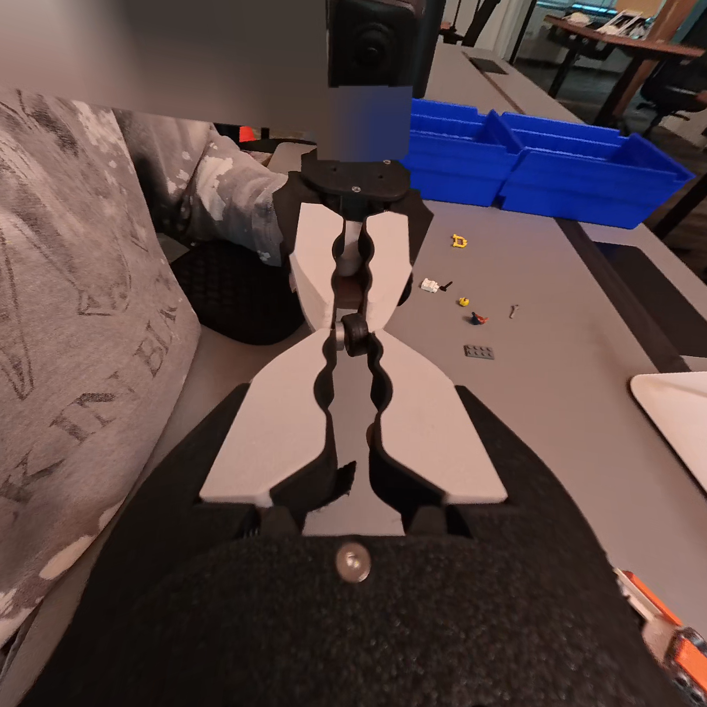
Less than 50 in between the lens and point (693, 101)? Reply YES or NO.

NO

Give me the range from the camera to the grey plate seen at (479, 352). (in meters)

Around 0.344 m.

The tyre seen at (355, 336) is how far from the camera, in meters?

Around 0.140 m.

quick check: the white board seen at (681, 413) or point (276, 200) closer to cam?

point (276, 200)

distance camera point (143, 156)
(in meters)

I'd estimate 0.310 m.

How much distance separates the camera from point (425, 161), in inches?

Maybe 19.7 in.

